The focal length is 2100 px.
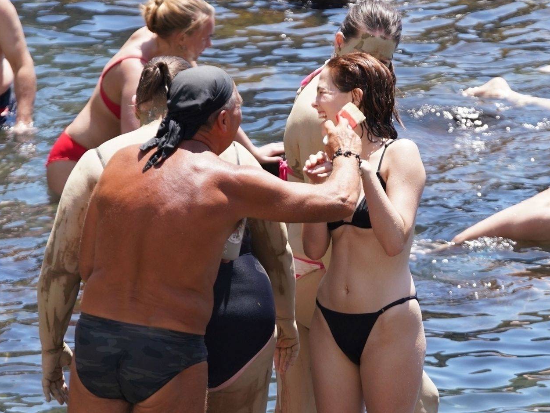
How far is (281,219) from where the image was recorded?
7.66 meters

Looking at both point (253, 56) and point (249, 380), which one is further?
point (253, 56)

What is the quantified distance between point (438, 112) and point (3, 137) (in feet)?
16.2

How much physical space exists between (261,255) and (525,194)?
994cm

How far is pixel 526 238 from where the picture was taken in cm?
1649

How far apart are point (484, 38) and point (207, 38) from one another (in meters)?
14.6

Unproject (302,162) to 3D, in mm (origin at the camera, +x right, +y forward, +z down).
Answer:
(121, 9343, -194)

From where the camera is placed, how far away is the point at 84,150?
14.7 meters

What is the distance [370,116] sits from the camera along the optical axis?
28.6 ft

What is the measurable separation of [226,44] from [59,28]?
2.17 meters

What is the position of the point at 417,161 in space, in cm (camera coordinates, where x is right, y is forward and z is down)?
(58, 860, -19)

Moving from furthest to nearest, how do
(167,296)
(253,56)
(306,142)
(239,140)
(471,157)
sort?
1. (253,56)
2. (471,157)
3. (239,140)
4. (306,142)
5. (167,296)

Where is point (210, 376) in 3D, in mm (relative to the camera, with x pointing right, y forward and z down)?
(-252, 8160, 660)

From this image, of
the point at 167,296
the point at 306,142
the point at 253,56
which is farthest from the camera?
the point at 253,56

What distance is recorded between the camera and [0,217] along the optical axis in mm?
16744

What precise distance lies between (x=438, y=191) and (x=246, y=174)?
11092 mm

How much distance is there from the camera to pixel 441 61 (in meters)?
24.5

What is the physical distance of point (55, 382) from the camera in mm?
8596

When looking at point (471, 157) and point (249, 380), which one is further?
point (471, 157)

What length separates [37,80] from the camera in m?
22.6

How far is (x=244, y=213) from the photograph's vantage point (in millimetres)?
7560

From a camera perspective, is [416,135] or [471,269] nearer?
[471,269]

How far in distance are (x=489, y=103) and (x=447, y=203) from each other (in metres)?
4.35
